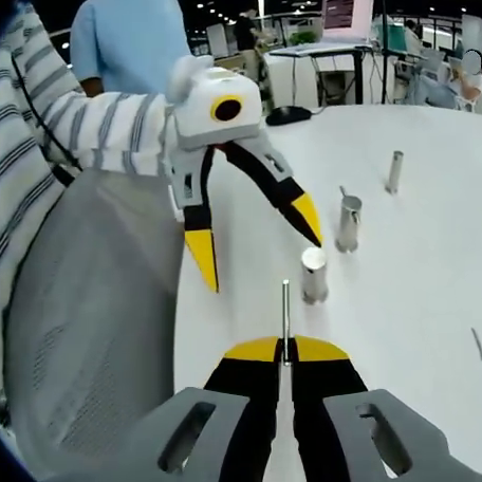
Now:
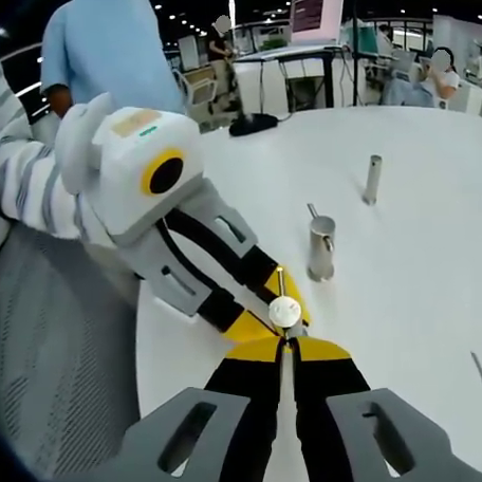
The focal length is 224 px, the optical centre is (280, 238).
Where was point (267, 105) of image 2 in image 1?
[299, 98]
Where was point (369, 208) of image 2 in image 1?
[391, 197]
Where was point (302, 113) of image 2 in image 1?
[333, 108]
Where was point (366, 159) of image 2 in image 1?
[389, 154]
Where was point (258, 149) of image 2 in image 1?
[293, 139]
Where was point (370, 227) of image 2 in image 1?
[390, 213]
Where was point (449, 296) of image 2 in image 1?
[456, 278]
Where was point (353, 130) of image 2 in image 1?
[380, 127]
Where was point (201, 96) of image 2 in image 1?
hidden
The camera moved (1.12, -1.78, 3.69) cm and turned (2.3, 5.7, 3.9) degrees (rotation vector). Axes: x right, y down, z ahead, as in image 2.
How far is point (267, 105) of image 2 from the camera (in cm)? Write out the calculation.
Same point in image 1: (299, 98)
Lens distortion: too large to triangulate
Depth by eye ≈ 173.8 cm
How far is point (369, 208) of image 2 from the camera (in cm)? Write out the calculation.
Same point in image 1: (391, 197)
Lens distortion: too large to triangulate
Depth by eye ≈ 25.6 cm
